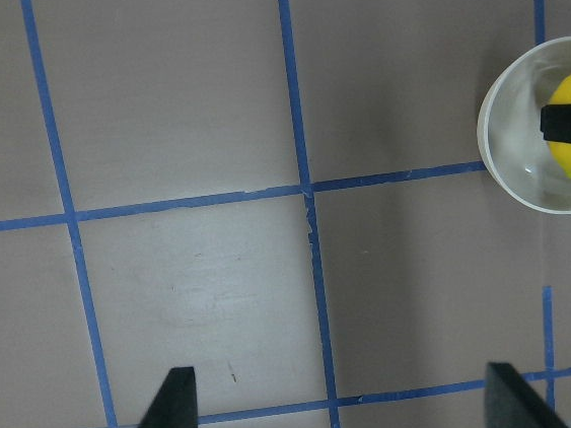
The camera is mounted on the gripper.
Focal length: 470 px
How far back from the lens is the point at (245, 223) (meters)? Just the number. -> 0.478
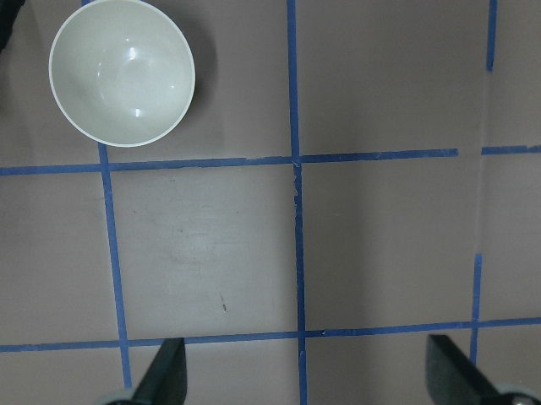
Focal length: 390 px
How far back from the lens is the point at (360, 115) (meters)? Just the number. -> 0.484
